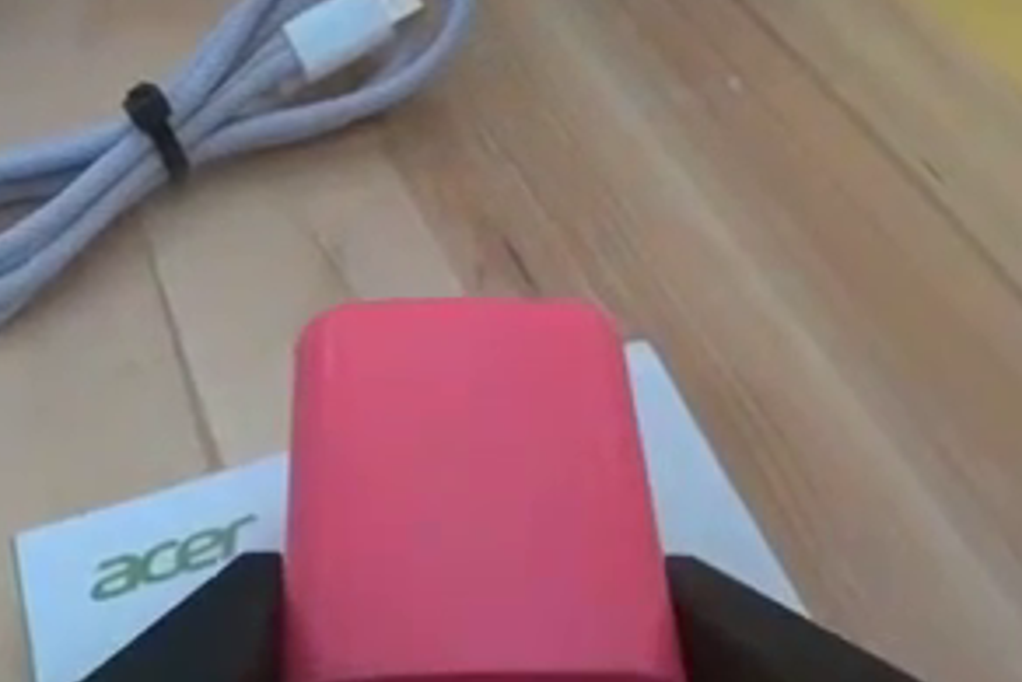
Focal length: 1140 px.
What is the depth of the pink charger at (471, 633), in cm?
9.0
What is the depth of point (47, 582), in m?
0.13
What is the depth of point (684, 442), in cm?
13.8
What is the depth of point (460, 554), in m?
0.09
